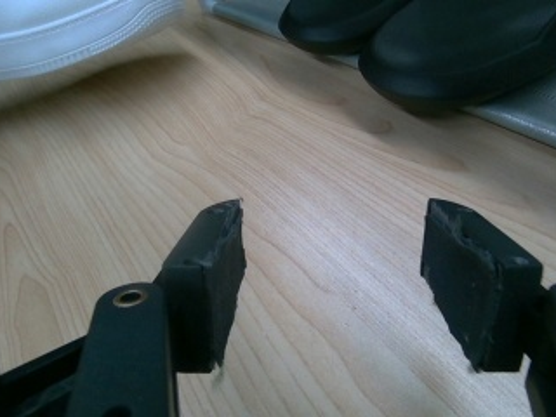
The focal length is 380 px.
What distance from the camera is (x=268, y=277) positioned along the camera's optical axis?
0.189m

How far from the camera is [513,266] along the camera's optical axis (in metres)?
0.065

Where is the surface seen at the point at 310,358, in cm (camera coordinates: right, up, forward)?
(1.4, -6.4, 16.0)

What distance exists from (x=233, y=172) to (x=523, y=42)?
6.73 inches

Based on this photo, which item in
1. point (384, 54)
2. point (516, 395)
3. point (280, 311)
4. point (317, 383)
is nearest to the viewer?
point (516, 395)

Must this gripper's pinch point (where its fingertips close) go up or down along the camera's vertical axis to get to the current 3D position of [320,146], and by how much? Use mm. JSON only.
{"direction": "up", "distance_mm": 44}

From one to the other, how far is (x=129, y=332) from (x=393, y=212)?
0.494ft

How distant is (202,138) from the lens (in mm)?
268

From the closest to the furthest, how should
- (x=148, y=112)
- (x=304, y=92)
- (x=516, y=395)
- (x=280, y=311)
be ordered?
(x=516, y=395) → (x=280, y=311) → (x=304, y=92) → (x=148, y=112)

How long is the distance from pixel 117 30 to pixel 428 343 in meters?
0.280

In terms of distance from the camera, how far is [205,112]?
0.285 metres

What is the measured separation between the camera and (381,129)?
221mm

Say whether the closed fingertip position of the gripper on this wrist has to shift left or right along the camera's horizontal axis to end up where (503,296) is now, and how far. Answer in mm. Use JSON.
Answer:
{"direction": "right", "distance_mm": 25}

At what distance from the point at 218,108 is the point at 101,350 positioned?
0.245m

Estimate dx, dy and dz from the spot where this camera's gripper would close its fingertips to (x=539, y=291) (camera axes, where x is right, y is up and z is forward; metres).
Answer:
(0.032, -0.009, -0.045)

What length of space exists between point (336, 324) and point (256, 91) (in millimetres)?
185

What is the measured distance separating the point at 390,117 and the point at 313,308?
0.409ft

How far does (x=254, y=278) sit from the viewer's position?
19.1 centimetres

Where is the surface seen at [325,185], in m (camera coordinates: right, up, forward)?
(0.027, 0.013, 0.211)

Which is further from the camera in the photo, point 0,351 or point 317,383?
point 0,351

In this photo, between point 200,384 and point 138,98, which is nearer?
point 200,384

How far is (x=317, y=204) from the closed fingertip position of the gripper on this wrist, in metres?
0.094

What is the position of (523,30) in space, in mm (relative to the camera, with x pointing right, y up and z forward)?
(122, 88, 178)

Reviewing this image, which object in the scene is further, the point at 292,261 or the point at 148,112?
the point at 148,112

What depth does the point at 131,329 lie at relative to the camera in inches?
2.46

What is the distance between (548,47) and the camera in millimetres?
174

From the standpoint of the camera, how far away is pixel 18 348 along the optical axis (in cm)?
21.4
